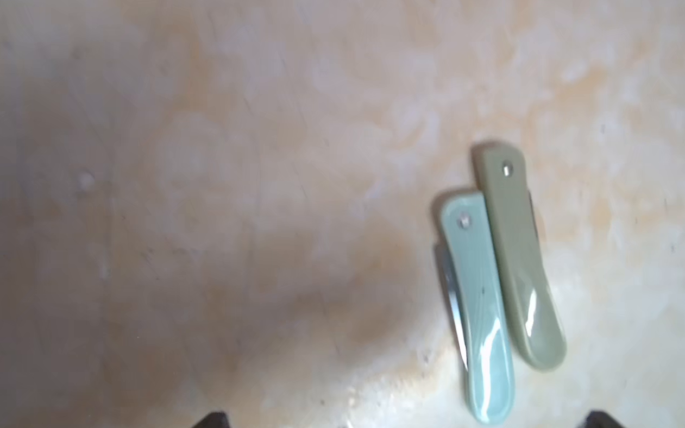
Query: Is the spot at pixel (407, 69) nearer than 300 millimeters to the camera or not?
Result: Yes
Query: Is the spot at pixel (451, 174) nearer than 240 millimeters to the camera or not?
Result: Yes
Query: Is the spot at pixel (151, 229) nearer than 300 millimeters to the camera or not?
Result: Yes
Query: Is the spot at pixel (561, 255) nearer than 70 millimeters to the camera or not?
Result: No
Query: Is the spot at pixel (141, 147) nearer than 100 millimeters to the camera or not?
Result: No
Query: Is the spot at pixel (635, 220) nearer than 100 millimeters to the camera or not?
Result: No
